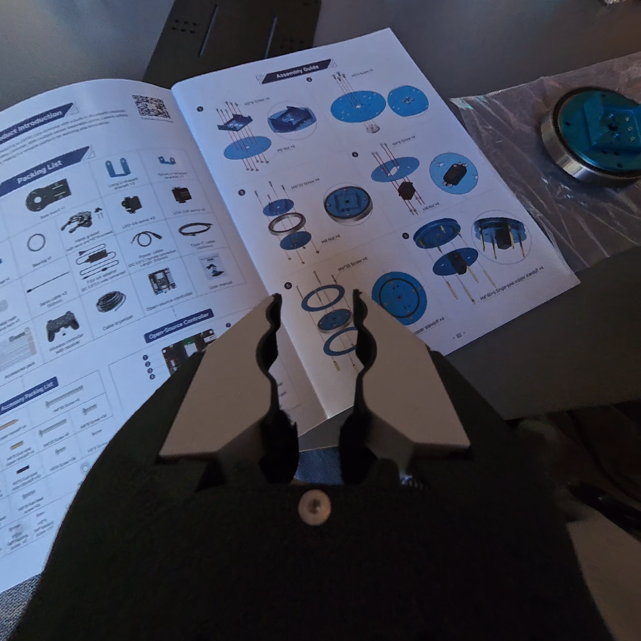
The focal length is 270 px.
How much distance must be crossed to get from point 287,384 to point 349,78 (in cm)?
26.6

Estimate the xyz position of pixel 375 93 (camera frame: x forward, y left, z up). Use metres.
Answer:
(0.234, -0.048, 0.198)

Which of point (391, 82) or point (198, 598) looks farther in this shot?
point (391, 82)

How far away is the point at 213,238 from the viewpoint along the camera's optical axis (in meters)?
0.18

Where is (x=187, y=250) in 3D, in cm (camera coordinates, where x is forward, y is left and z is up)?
(17.3, 8.6, 4.5)

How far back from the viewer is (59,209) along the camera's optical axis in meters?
0.17

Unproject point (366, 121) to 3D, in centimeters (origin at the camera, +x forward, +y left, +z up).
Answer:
(22.6, -3.9, 16.8)

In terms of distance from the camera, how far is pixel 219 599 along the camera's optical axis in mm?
40

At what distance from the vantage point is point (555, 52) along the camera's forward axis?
0.26 m

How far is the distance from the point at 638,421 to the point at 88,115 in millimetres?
495

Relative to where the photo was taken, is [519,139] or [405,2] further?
[405,2]

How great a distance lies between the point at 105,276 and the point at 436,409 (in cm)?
19.2

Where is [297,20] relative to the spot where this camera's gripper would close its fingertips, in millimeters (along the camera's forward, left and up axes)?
(98, 21, 265)

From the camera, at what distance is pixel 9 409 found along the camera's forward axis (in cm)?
15.2

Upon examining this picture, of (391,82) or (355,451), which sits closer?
(355,451)

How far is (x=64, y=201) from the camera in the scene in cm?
17.2

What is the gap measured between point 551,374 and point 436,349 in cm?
8.0

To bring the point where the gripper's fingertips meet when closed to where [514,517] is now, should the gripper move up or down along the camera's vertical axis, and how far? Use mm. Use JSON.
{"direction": "down", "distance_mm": 52}

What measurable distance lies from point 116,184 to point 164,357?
0.395ft

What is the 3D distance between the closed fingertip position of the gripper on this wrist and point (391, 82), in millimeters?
223

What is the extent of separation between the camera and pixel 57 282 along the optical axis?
0.16m

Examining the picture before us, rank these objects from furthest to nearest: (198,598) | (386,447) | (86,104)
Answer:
(86,104) > (386,447) > (198,598)

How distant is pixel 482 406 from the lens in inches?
2.93

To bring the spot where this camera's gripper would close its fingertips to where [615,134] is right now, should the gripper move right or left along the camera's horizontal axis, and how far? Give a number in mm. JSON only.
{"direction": "right", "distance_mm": 236}

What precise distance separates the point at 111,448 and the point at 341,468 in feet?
0.43

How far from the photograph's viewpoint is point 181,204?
183mm

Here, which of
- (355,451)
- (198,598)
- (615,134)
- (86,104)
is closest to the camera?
(198,598)
